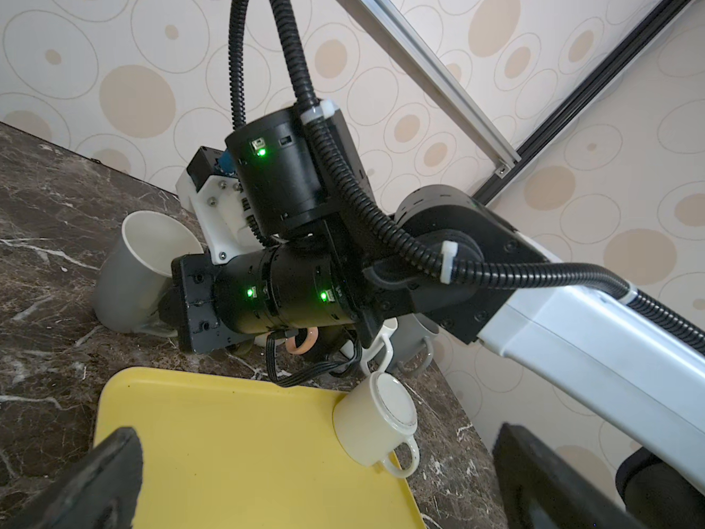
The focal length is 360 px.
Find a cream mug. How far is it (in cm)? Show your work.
Pixel: (377, 420)
Edge pixels: (351, 458), (413, 404)
Size in the image = sqrt((413 - 351)**2 + (458 - 404)**2) = 82 px
Real size ~ 10.2 cm
Depth = focal length * real size / size in the image = 360 * 10.2 / 82 = 44.8 cm
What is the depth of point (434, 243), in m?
0.167
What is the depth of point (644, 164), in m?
0.709
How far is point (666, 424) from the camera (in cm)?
17.0
